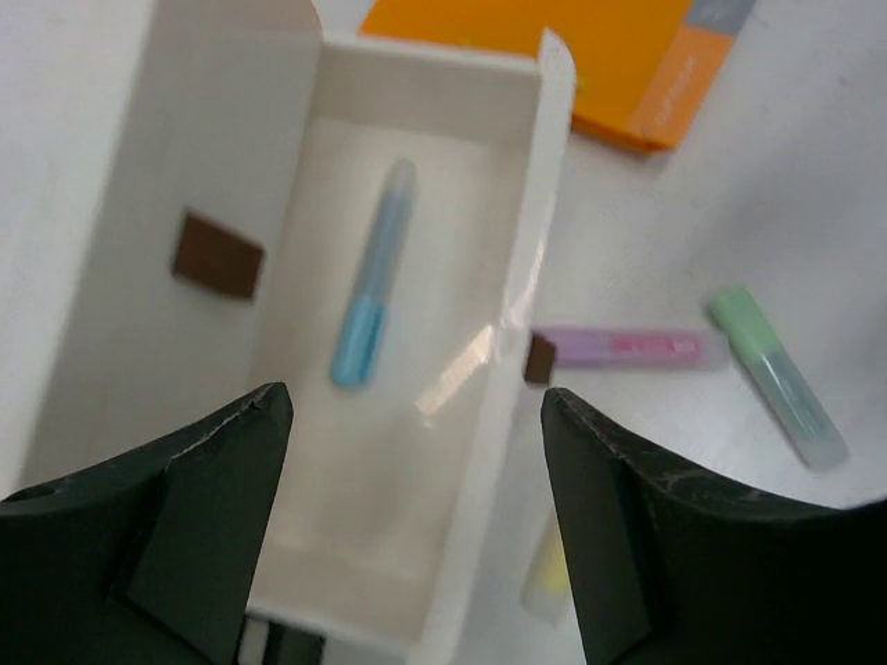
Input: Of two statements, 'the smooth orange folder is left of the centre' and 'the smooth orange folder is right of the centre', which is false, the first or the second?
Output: the first
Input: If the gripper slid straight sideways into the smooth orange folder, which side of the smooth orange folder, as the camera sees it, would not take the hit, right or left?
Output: right
